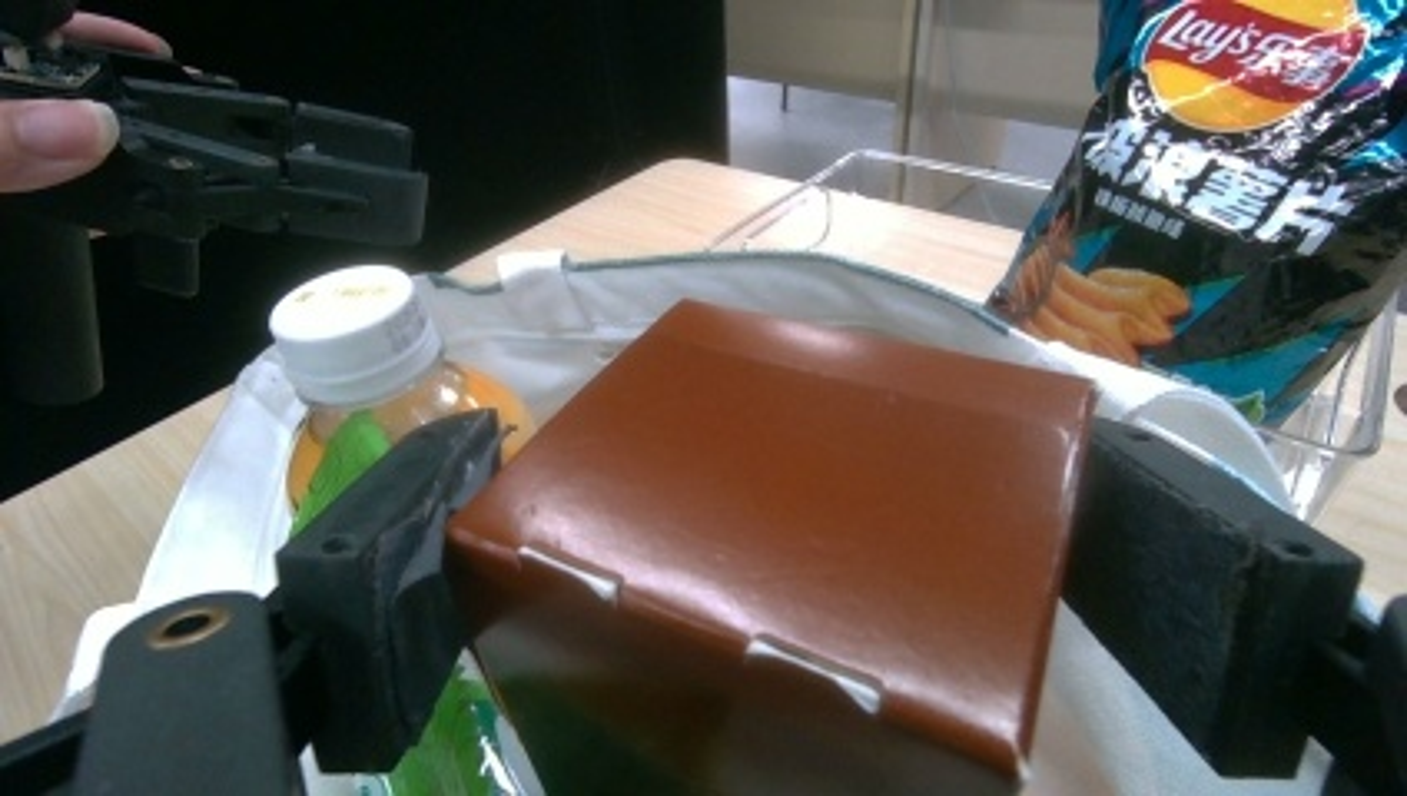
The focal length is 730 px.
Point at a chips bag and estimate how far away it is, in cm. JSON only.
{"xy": [1209, 260], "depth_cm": 25.2}
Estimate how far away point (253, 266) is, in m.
1.094
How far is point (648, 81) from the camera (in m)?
1.444
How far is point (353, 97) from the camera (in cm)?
113.8
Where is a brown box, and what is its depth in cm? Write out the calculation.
Position in the image: (758, 548)
Edge pixels: (456, 517), (1051, 622)
Size in the image = √((1051 - 456)² + (622 - 517)²) = 604 px
True size ≈ 4.6 cm
Distance from the camera = focal length × true size / size in the image = 730 × 4.6 / 604 = 5.6 cm
